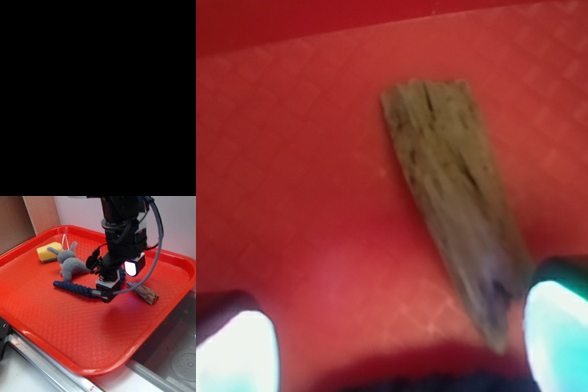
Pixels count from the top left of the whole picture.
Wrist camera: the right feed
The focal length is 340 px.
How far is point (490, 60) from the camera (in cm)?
9.1
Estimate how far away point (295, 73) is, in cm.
9.0
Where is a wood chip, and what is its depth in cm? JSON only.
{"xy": [451, 193], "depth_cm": 7.5}
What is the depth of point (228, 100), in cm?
8.9
